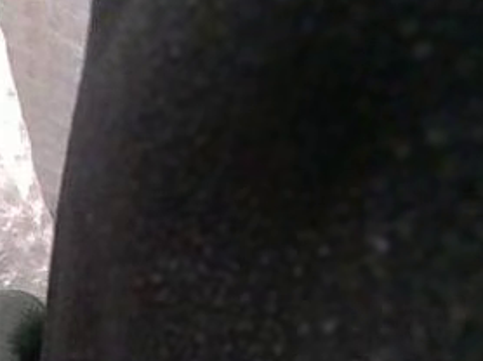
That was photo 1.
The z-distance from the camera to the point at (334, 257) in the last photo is 0.06 meters.
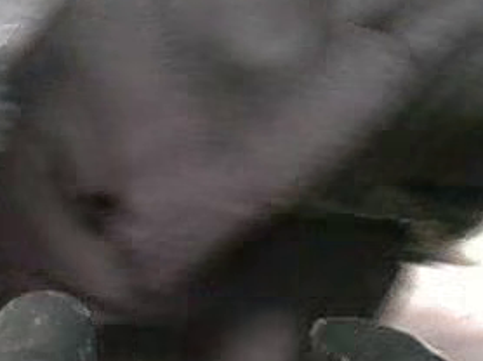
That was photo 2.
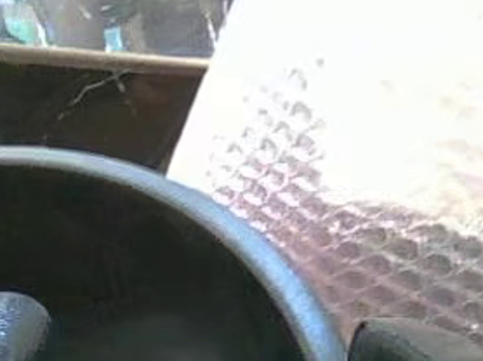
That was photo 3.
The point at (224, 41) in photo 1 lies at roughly 0.07 meters from the camera.
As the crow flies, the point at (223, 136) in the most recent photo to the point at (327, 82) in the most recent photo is 0.04 meters.
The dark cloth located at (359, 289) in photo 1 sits 0.06 meters from the camera.
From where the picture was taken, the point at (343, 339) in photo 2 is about 0.09 meters away.
